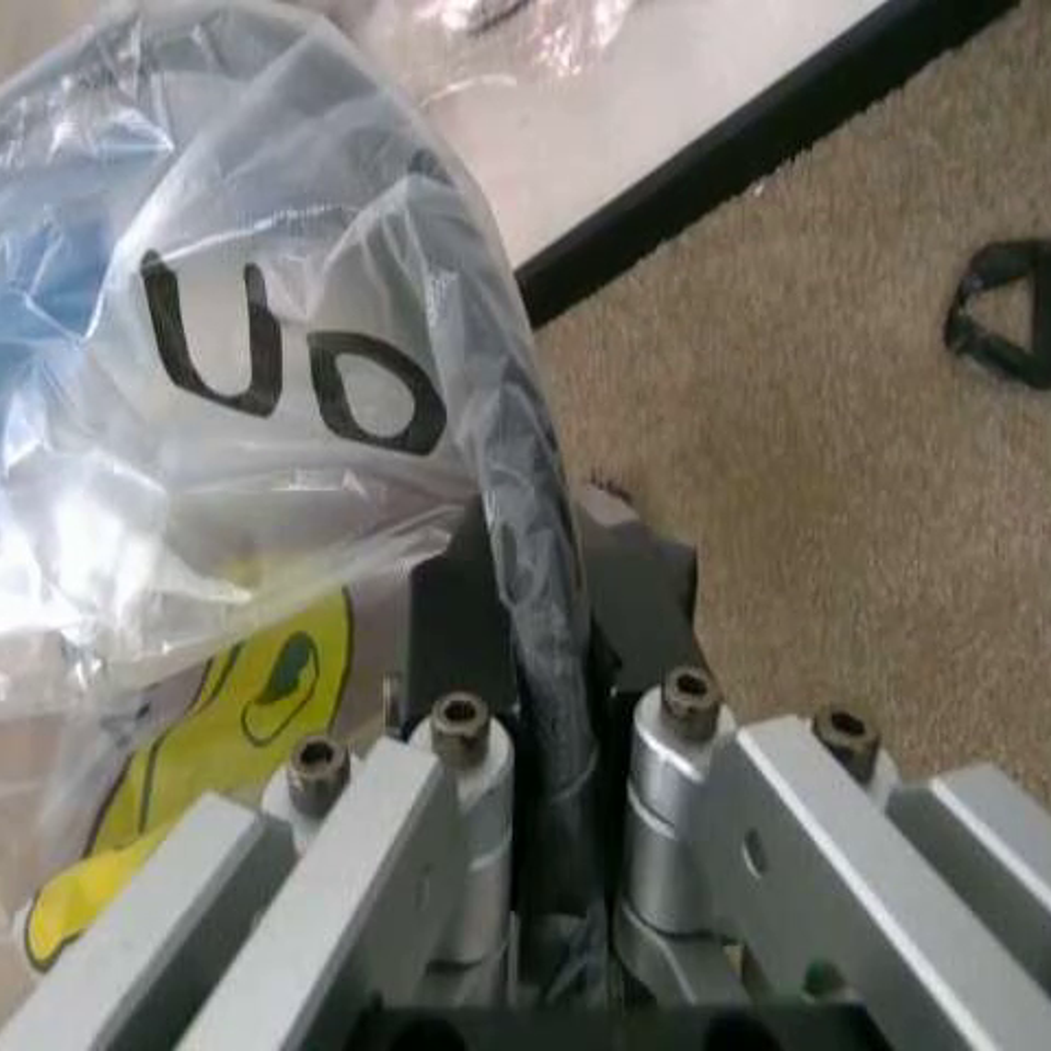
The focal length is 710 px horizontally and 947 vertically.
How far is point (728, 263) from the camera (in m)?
0.48
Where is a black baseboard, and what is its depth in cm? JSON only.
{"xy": [546, 279], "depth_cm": 52.1}
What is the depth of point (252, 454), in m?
0.13
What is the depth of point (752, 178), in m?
0.47
